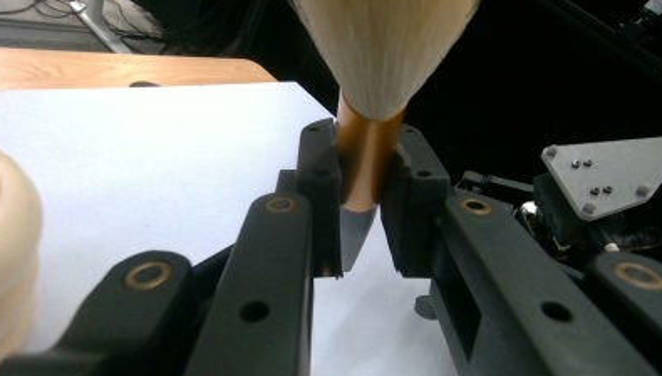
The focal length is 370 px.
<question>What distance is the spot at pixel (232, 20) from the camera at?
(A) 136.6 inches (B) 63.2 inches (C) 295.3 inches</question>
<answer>B</answer>
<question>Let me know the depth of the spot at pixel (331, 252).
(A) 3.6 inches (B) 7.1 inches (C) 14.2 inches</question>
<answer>A</answer>
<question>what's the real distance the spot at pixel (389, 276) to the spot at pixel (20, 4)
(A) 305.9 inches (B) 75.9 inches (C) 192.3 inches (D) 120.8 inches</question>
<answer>B</answer>
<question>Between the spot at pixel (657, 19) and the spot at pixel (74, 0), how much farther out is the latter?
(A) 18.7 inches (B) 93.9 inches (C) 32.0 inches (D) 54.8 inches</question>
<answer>C</answer>
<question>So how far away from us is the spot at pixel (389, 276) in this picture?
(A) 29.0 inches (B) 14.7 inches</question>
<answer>B</answer>
